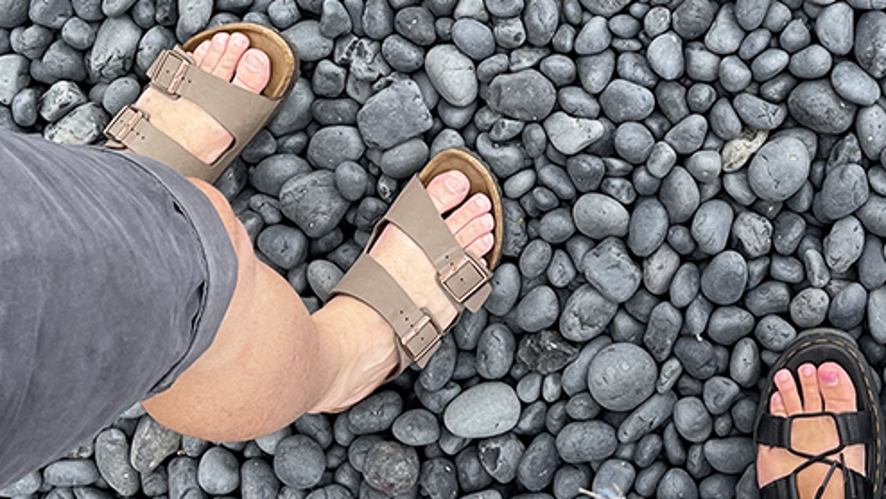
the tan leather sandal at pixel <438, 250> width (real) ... 11.5 cm.
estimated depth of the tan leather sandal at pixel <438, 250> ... 122.5 cm.
